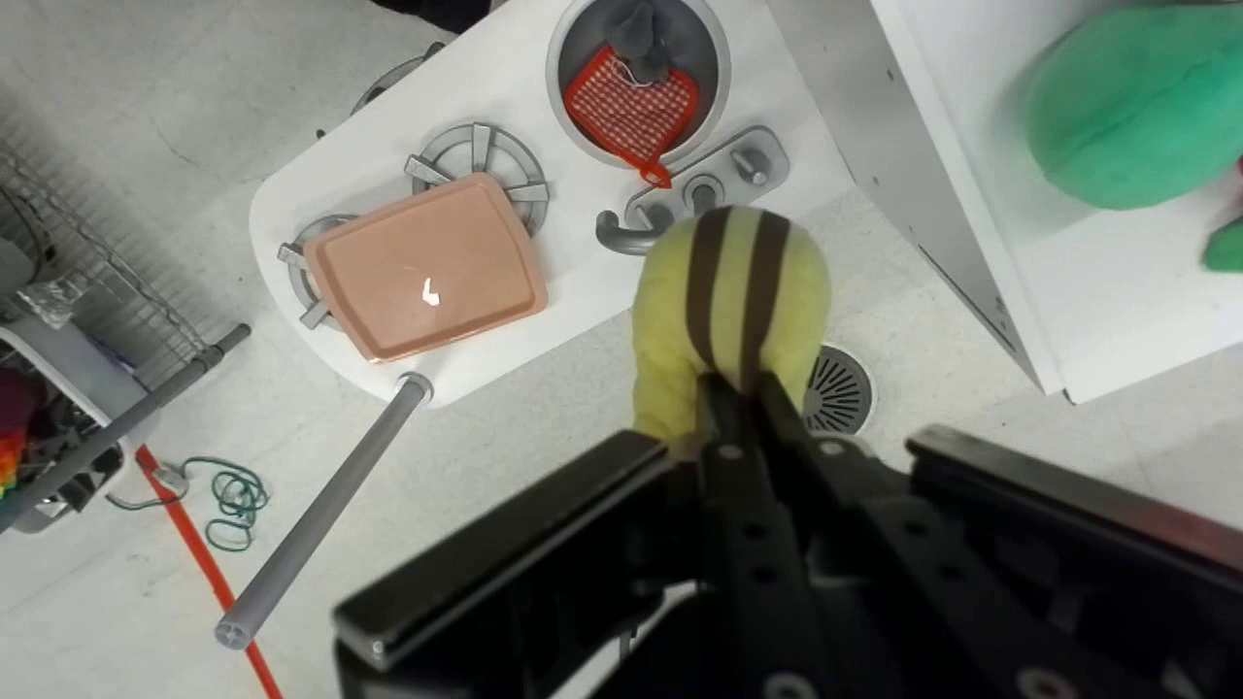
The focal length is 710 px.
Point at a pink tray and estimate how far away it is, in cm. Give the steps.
Pixel: (428, 272)
Opposite edges: (399, 201), (449, 344)
Apparent size = √((449 - 399)² + (344 - 201)²) = 151 px
Physical size ≈ 14.9 cm
Distance = focal length · physical size / apparent size = 710 · 14.9 / 151 = 70.1 cm
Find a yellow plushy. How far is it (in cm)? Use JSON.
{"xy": [664, 291], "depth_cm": 17.0}
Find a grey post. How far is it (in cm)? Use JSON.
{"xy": [330, 505], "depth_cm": 61.4}
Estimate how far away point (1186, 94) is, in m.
0.208
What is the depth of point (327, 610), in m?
1.662
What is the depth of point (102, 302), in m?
1.272
